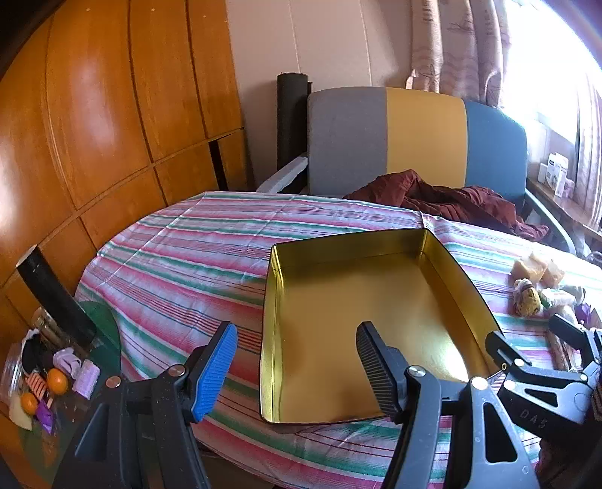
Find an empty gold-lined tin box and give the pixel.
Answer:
(433, 263)

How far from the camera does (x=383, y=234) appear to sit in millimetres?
363

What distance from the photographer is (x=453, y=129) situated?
0.696 meters

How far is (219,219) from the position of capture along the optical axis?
0.585 metres

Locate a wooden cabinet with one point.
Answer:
(94,132)

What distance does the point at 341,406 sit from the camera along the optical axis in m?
0.210

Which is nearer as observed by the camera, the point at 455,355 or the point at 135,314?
the point at 455,355

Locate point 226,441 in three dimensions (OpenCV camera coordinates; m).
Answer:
(-0.075, 0.192, 0.187)

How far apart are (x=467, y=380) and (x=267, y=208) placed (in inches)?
22.18

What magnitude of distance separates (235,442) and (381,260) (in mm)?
347

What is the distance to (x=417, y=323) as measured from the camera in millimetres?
273

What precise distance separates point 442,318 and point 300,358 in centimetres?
20.2

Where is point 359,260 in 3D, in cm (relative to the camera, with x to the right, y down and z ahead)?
(10.8, -0.4, 38.7)

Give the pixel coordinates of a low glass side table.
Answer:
(108,333)

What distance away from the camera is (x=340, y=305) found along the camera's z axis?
320mm

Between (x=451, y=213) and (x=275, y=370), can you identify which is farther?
(x=451, y=213)

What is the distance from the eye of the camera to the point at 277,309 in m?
0.325

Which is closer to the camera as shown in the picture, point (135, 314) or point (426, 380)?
point (426, 380)

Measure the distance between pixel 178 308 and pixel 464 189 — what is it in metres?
0.790

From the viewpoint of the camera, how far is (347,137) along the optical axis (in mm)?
911
